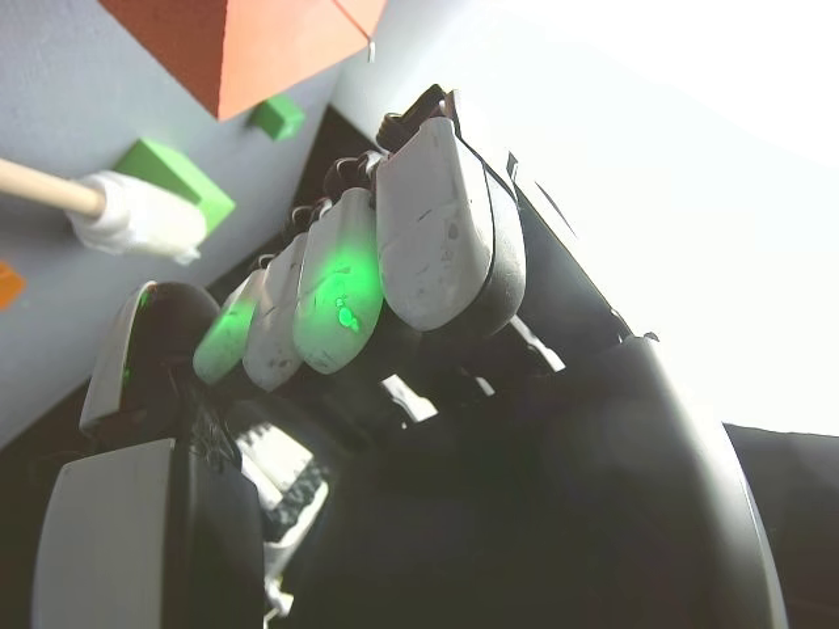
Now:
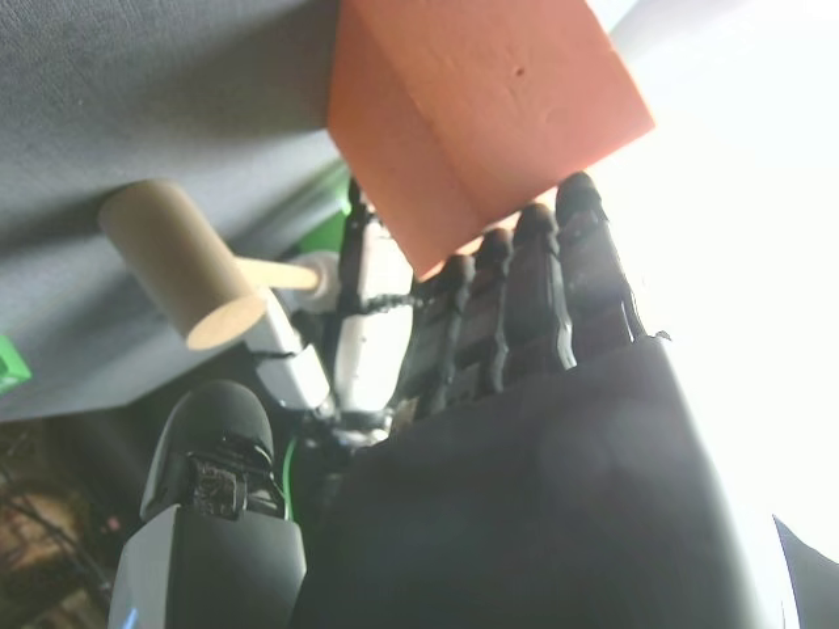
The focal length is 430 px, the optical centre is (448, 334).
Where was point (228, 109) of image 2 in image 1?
out of view
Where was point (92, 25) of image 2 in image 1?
out of view
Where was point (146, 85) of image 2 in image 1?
out of view
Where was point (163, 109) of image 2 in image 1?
out of view
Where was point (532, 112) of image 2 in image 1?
out of view
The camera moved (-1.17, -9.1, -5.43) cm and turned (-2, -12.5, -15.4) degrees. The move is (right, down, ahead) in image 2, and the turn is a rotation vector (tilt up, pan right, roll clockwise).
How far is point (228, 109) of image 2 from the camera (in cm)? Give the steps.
Match in image 1: out of view, so can't triangulate
Estimated depth ~ 18.6 cm
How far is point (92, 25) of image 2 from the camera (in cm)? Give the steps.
Match in image 1: out of view, so can't triangulate
Estimated depth ~ 11.6 cm
